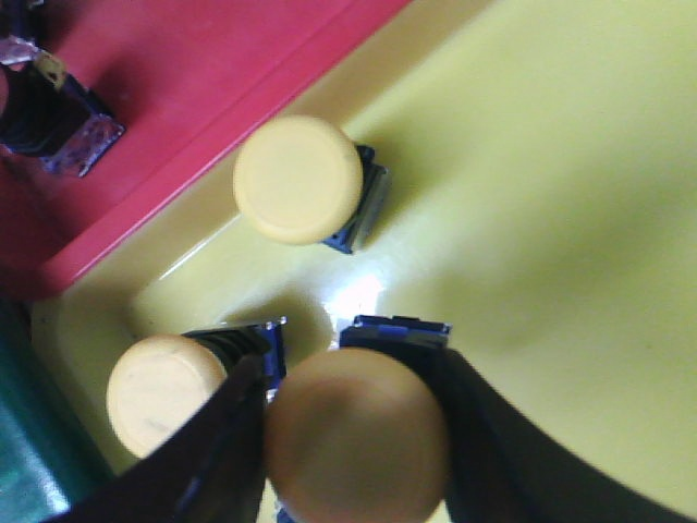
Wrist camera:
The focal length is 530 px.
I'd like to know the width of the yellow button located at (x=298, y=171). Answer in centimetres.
3.9 centimeters
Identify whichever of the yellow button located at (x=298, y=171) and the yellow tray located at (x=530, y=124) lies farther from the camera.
the yellow tray
